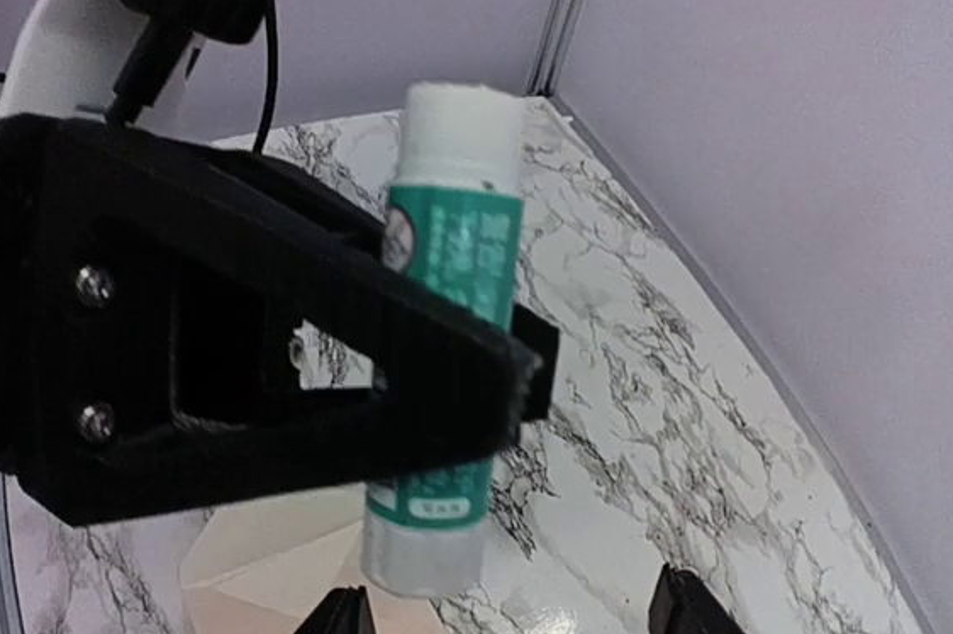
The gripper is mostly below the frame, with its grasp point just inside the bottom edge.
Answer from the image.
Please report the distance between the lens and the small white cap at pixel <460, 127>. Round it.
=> About 7 cm
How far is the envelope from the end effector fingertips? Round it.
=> About 34 cm
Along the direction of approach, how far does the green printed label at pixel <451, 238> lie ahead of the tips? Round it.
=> About 1 cm
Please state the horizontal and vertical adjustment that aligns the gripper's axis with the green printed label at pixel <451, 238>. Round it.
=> Left 1 cm, then up 6 cm
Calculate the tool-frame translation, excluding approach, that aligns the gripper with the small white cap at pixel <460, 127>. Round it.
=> Left 1 cm, then up 8 cm
